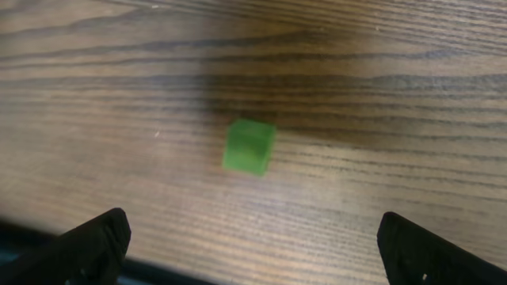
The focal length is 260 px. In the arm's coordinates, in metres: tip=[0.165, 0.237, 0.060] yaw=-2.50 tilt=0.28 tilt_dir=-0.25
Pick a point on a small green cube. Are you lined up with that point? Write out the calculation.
Small green cube: pixel (249, 146)
Spot straight below the gripper: (276, 158)
Offset right in the image ≈ -0.013 m
Offset up in the image ≈ 0.015 m
Image right, in the arm's axes = (cos(yaw), sin(yaw)) = (cos(-2.50), sin(-2.50)) = (-0.801, -0.598)
Image up, in the arm's axes = (-sin(yaw), cos(yaw)) = (0.598, -0.801)
Move = offset right · image right + offset up · image up = -0.013 · (-0.801, -0.598) + 0.015 · (0.598, -0.801) = (0.019, -0.004) m
Target = tip + move = (0.165, 0.237) + (0.019, -0.004) = (0.184, 0.233) m
Distance to move = √(0.019² + (-0.004)²) = 0.019 m
Lined up (within 0.02 m)? 0.019 < 0.02, so yes
